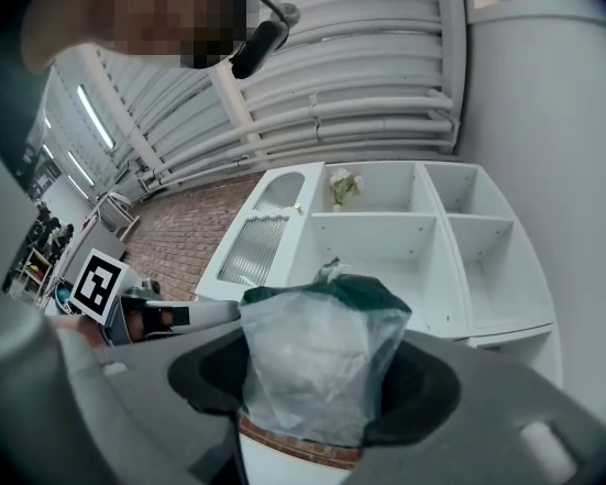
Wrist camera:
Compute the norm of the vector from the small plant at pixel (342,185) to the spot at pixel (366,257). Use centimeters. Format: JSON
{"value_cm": 32.6}
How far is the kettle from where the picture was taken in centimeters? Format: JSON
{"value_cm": null}
